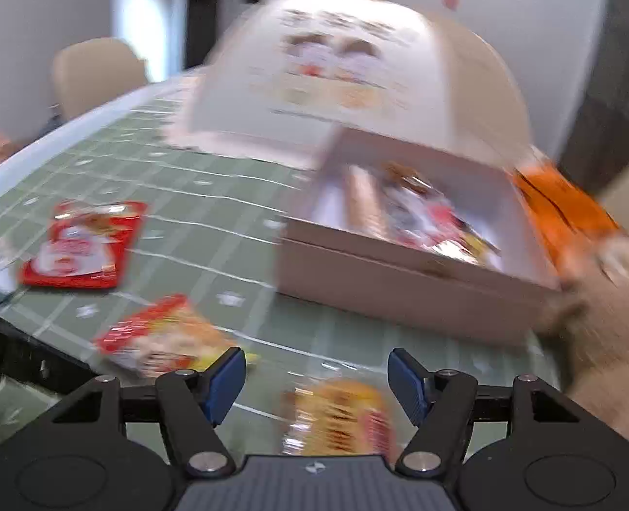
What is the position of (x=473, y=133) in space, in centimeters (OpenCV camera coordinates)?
(22.9, -17.9, 47.0)

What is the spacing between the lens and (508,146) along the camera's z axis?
58.8 cm

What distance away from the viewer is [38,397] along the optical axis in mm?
169

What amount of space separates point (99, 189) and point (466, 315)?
38.9 centimetres

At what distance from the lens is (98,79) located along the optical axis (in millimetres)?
879

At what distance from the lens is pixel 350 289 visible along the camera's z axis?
0.824 ft

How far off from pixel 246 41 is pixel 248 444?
0.490 m

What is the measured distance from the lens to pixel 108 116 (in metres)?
0.549

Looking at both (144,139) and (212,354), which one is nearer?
(212,354)

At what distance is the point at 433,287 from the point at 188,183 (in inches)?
11.14

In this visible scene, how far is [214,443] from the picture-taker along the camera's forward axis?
60mm

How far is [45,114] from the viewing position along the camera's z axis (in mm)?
1674

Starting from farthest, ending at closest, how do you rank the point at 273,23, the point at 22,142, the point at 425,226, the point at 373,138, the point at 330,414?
the point at 22,142, the point at 273,23, the point at 373,138, the point at 425,226, the point at 330,414

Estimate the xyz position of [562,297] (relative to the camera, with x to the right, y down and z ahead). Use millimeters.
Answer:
(194, 31, 234)

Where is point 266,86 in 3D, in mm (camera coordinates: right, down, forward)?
(-63, -226, 445)

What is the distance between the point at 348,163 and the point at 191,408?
0.353 meters

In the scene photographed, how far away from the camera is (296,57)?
1.426ft

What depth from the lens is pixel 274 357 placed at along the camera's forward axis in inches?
8.90

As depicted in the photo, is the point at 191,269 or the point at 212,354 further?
the point at 191,269

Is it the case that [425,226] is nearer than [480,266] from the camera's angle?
No

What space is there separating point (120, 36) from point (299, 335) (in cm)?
282.8

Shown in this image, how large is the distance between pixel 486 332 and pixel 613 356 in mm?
101

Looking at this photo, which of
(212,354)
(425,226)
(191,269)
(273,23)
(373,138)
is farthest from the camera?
(273,23)
